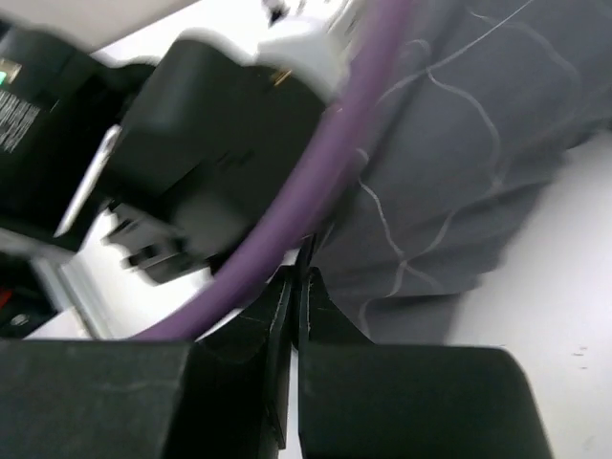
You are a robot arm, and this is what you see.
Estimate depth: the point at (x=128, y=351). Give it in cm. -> 3.4 cm
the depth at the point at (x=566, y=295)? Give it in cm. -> 44.0 cm
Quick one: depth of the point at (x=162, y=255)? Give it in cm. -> 16.2 cm
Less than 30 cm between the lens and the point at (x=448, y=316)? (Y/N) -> N
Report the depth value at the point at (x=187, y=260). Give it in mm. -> 154 mm
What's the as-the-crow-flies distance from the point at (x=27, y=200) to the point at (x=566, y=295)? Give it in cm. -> 51.5 cm
